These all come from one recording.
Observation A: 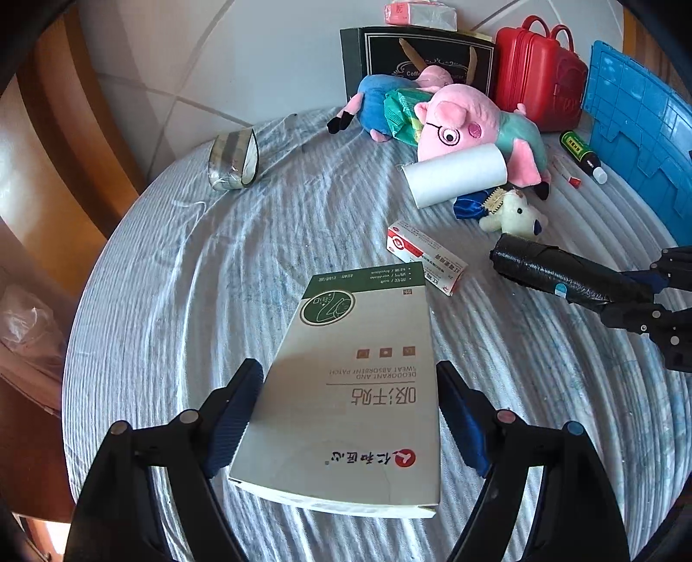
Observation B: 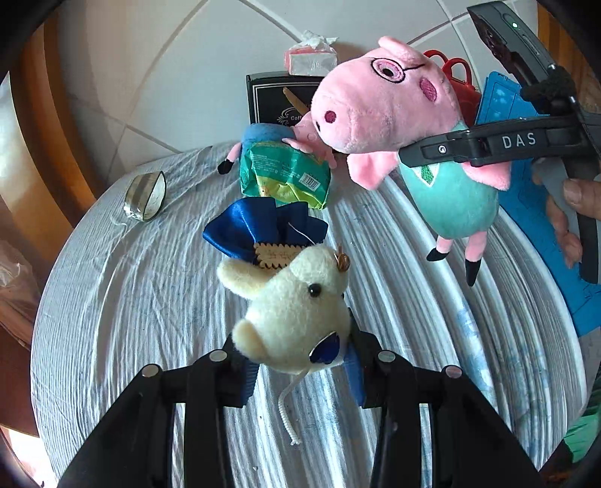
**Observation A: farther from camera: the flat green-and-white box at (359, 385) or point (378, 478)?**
flat green-and-white box at (359, 385)

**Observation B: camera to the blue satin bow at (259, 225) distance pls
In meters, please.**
0.118

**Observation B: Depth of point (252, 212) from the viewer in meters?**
0.119

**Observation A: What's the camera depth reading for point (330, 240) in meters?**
0.247

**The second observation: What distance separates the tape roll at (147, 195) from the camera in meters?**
0.324

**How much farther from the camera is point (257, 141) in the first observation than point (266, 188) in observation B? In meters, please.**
0.063

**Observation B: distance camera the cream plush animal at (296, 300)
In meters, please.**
0.086

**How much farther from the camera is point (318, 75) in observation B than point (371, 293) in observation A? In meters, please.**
0.169

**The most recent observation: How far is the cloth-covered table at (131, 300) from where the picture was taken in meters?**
0.261

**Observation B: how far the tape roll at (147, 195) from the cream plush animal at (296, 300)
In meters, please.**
0.373

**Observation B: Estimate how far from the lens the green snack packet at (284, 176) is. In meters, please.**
0.340

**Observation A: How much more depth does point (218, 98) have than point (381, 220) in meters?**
0.134

